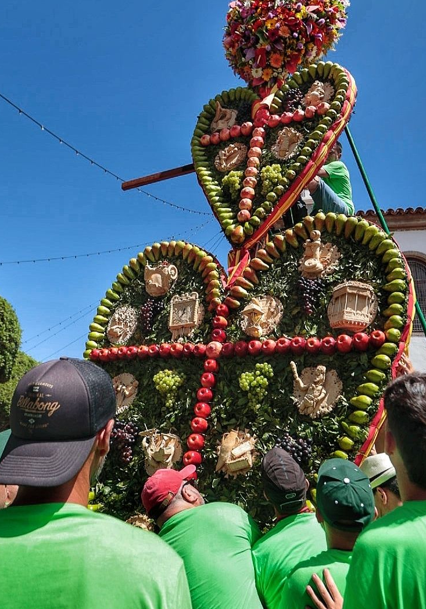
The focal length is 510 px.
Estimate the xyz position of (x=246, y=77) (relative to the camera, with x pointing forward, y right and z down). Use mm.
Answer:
(5008, 331, -2177)

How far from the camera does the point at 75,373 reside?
1.28 m

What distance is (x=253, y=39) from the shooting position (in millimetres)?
4788

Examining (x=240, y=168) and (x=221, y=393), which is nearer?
(x=221, y=393)

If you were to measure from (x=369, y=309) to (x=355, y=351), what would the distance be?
0.32 metres

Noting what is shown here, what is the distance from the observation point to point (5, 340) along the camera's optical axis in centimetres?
1718

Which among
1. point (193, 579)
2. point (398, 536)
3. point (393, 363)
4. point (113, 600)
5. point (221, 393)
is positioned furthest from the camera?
point (221, 393)

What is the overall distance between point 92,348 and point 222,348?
1.41m

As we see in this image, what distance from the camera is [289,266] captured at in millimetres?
4051

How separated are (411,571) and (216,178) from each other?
412 cm

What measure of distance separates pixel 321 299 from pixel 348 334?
357 millimetres

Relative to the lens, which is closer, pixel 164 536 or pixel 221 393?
pixel 164 536

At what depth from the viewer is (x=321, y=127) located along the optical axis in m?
4.26

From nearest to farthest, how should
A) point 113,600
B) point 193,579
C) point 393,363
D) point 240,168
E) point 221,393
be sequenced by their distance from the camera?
point 113,600, point 193,579, point 393,363, point 221,393, point 240,168

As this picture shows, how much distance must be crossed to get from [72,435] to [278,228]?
3694 mm

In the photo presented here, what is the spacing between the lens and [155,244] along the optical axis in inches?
193

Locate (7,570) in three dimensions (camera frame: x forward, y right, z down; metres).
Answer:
(1.04, -0.41, 0.54)

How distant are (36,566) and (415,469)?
93 cm

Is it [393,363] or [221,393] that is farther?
[221,393]

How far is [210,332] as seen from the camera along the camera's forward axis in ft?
13.7

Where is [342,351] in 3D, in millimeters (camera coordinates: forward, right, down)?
(3539, 909, 328)

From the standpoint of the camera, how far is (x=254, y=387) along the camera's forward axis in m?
3.78

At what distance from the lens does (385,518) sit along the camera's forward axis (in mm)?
1276
